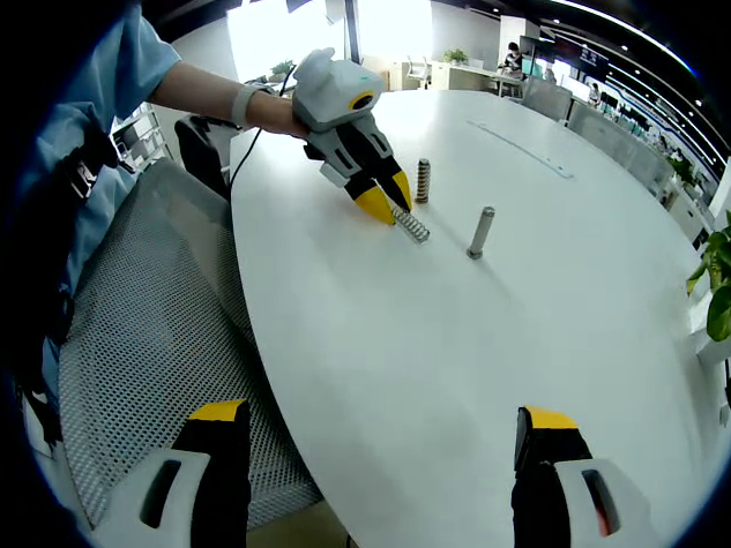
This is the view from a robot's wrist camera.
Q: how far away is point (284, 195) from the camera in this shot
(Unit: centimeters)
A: 34
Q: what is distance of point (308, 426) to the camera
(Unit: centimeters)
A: 15
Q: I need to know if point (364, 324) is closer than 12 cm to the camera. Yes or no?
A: no
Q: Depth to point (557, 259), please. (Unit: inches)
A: 9
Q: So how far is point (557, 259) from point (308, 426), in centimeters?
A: 31
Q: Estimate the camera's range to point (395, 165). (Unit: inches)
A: 10
